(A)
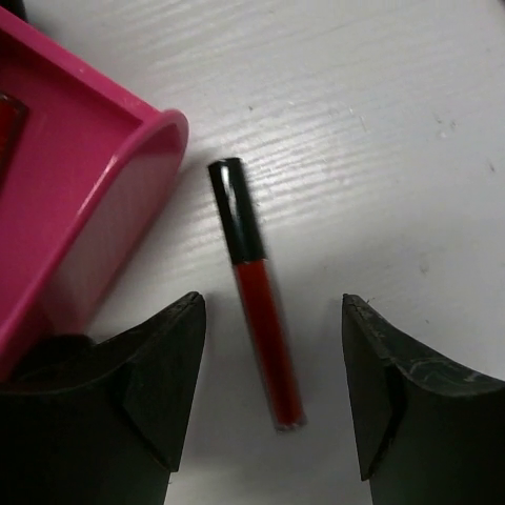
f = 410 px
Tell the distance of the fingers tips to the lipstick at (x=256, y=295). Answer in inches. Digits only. 0.3
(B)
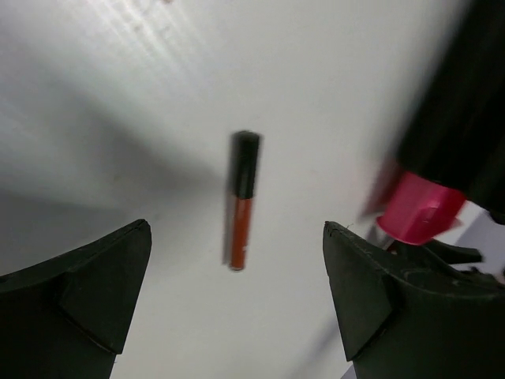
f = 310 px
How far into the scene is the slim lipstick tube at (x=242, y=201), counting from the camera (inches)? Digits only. 7.4
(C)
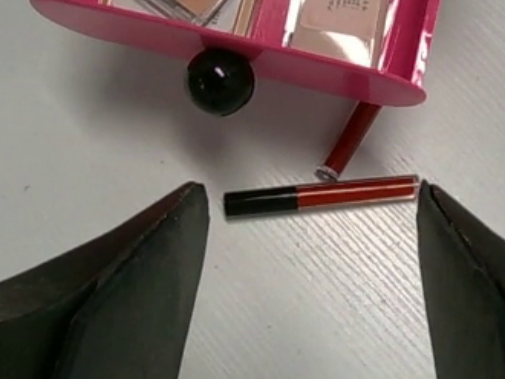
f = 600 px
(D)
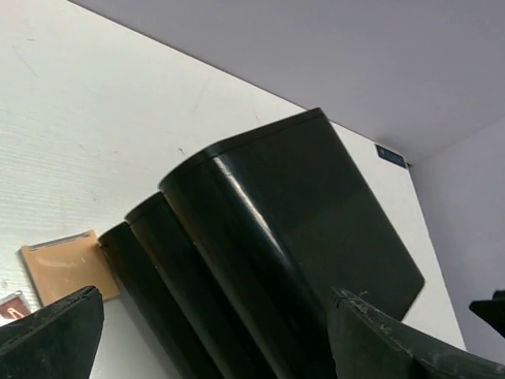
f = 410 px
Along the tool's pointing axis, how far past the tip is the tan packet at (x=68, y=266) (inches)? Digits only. 5.2
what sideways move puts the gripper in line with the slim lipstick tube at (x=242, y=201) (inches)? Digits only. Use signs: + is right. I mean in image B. 0.1
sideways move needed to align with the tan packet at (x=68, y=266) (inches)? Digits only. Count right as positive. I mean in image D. -5.4
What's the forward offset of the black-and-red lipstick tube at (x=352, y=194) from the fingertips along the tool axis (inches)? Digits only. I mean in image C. 3.7
